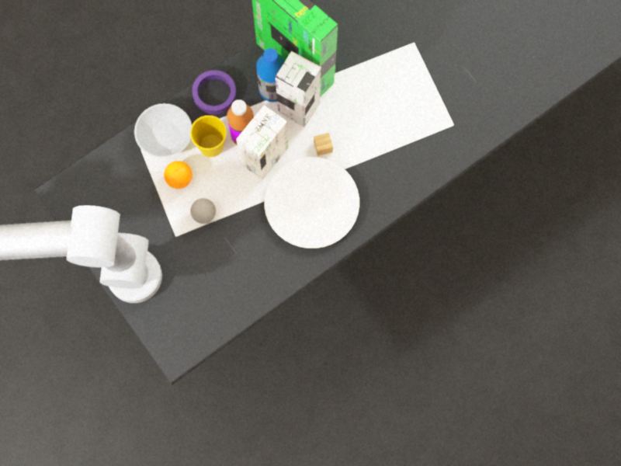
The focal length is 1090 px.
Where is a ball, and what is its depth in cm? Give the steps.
Pixel: (202, 210)
Edges: (190, 210), (215, 210)
Apparent span = 215 - 190 = 25 px
Actual span: about 5.4 cm
Depth = focal length * actual span / apparent span = 1090 * 5.4 / 25 = 235.4 cm
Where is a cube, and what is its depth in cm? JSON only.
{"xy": [323, 144], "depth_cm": 243.5}
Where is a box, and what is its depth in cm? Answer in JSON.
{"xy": [298, 33], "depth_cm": 226.9}
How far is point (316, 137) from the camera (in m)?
2.439
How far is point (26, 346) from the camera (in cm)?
300.8
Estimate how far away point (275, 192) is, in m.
2.431
